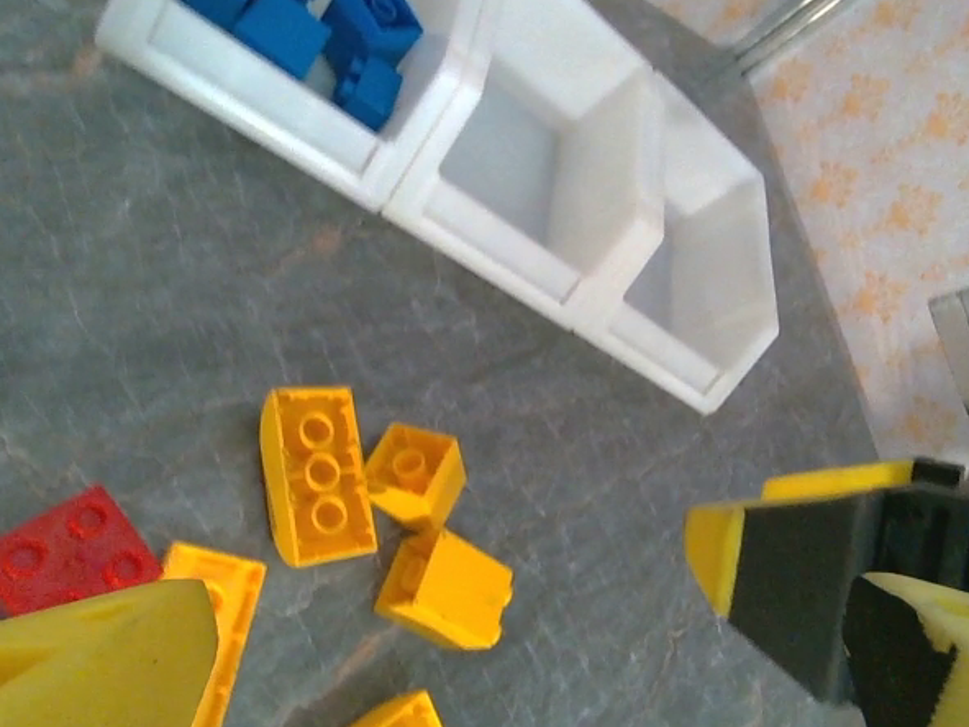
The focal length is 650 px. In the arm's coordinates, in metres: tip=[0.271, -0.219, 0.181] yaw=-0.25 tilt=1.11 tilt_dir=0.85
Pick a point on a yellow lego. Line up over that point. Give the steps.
Yellow lego: pixel (322, 524)
Spot straight below the gripper: (183, 657)
Gap right in the image ≈ 0.033 m
Gap up in the image ≈ 0.046 m
Image right, in the arm's axes = (cos(yaw), sin(yaw)) = (cos(-0.25), sin(-0.25)) = (0.969, -0.247)
Image up, in the arm's axes = (-sin(yaw), cos(yaw)) = (0.247, 0.969)
Move = gap right × image right + gap up × image up = 0.033 × (0.969, -0.247) + 0.046 × (0.247, 0.969) = (0.043, 0.036) m
New position = tip + move = (0.271, -0.219) + (0.043, 0.036) = (0.314, -0.183) m
Distance to move = √(0.043² + 0.036²) = 0.056 m
Lined up to begin with (within 0.02 m)? 0.056 ≥ 0.02, so no
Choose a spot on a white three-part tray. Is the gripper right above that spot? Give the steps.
White three-part tray: pixel (536, 155)
Spot straight below the gripper: (183, 657)
Gap right in the image ≈ 0.149 m
Gap up in the image ≈ 0.307 m
Image right, in the arm's axes = (cos(yaw), sin(yaw)) = (cos(-0.25), sin(-0.25)) = (0.969, -0.247)
Image up, in the arm's axes = (-sin(yaw), cos(yaw)) = (0.247, 0.969)
Move = gap right × image right + gap up × image up = 0.149 × (0.969, -0.247) + 0.307 × (0.247, 0.969) = (0.220, 0.261) m
New position = tip + move = (0.271, -0.219) + (0.220, 0.261) = (0.491, 0.042) m
Distance to move = √(0.220² + 0.261²) = 0.341 m
Lined up (within 0.02 m)? 0.341 ≥ 0.02, so no
